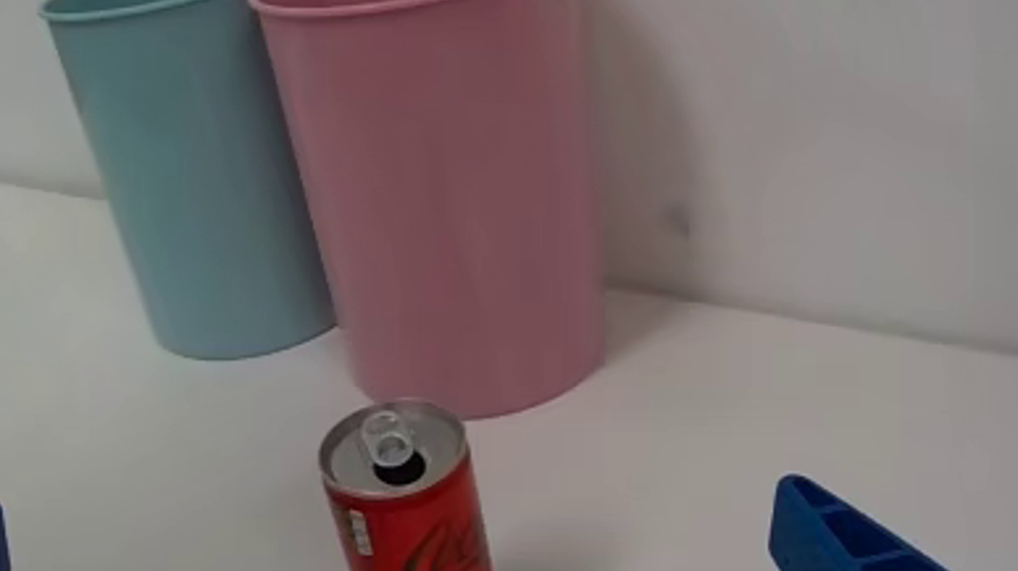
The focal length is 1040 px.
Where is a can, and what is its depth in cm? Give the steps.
Pixel: (406, 501)
Edges: (351, 566), (485, 539)
Apparent size = sqrt((485 - 351)^2 + (566 - 539)^2) = 137 px
Physical size ≈ 4.8 cm
Distance = focal length * physical size / apparent size = 1040 * 4.8 / 137 = 36.4 cm
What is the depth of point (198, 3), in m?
0.538
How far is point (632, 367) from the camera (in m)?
0.556
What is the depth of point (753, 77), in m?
0.523
